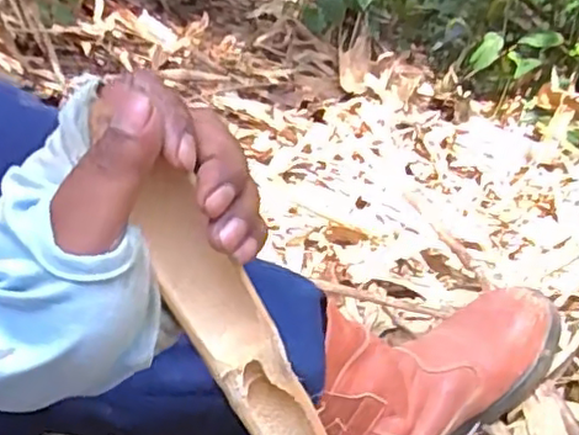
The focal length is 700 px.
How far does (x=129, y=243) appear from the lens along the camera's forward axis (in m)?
0.263

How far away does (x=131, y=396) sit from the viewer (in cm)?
43.0

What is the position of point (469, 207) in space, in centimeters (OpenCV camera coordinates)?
(35.7, -1.9, 135.5)

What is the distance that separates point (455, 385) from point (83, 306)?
1.428 ft

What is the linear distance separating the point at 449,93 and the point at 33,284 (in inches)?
78.01

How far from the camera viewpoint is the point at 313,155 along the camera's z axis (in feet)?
4.321

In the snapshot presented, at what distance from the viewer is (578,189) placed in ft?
5.615

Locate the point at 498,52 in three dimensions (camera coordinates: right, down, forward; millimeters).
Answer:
(615, -480, 2054)

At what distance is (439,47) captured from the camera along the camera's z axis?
7.752ft

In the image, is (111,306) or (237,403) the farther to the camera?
(237,403)

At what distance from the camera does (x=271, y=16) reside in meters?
2.032

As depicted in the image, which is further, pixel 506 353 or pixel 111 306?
pixel 506 353

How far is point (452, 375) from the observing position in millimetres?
605

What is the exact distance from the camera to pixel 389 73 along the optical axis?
157.7 cm

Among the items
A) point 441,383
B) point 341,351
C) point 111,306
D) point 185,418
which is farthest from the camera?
point 441,383

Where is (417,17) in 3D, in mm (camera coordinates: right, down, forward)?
(419, -637, 2309)

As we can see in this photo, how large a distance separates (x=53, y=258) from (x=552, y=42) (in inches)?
73.28

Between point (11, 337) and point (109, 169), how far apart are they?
70 mm

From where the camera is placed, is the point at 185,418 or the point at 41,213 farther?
the point at 185,418

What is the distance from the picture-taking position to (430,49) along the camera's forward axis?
2384 millimetres

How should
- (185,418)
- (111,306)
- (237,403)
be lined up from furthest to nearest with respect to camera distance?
(185,418), (237,403), (111,306)

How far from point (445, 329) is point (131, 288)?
1.495 feet

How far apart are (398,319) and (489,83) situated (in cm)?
165.4
